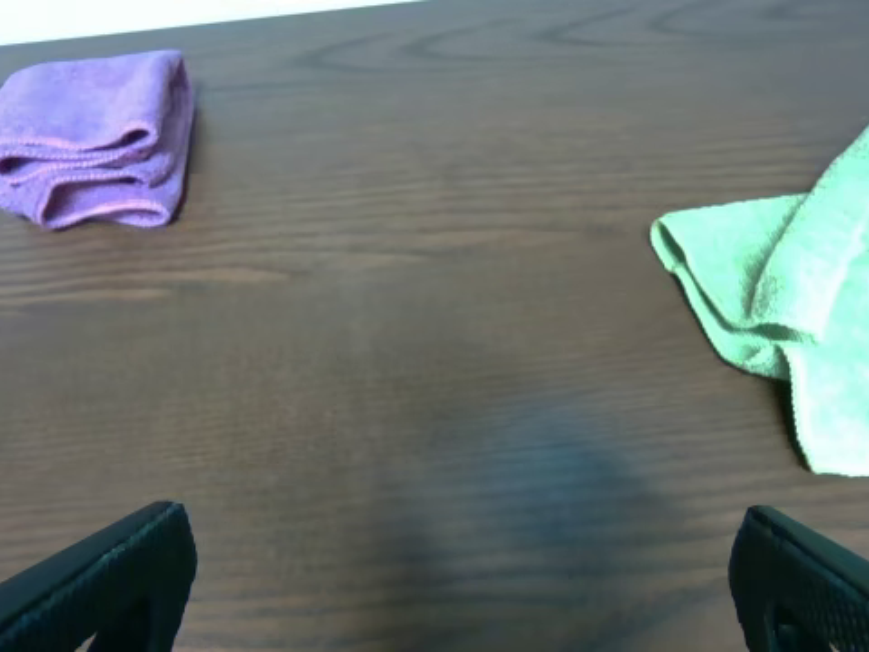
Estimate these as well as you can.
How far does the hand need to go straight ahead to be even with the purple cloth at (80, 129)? Around 27.7 cm
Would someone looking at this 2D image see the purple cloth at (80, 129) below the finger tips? No
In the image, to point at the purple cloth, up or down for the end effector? Up
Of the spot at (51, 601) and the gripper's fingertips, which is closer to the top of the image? The gripper's fingertips
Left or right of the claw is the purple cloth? Left
